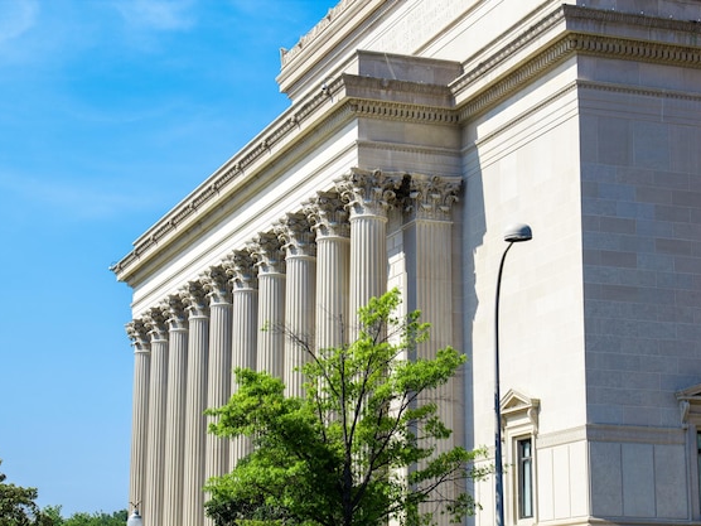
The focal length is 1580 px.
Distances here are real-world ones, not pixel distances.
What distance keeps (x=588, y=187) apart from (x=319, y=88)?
539 inches

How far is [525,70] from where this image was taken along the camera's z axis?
53.4 metres

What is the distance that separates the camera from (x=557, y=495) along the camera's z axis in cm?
4921

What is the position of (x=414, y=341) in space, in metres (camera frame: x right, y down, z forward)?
(1.94, 2.38, 47.98)

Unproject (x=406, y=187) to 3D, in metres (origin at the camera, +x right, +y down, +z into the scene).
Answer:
(2.06, -2.78, 58.07)

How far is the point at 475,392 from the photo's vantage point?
5545 centimetres

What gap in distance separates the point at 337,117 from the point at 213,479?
16976 mm

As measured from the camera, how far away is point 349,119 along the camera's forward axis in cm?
5800

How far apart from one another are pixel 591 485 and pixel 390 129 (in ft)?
54.1

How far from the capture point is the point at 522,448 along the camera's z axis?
52112 millimetres

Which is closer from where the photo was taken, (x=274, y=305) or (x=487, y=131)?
(x=487, y=131)

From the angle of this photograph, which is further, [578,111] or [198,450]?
[198,450]

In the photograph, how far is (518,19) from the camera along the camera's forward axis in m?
58.9

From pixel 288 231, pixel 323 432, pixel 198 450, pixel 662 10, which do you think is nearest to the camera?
pixel 323 432

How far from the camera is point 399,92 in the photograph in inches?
2252

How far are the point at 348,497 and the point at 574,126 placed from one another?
1478 cm

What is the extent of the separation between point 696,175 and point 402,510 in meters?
15.1

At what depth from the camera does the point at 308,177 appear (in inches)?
2451

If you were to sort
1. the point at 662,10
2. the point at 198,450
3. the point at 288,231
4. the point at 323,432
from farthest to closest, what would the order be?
the point at 198,450
the point at 288,231
the point at 662,10
the point at 323,432

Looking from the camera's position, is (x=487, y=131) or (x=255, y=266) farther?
(x=255, y=266)

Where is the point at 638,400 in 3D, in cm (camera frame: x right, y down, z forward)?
(891, 425, 4881)

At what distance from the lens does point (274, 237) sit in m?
66.5

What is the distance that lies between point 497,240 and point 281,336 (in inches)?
551
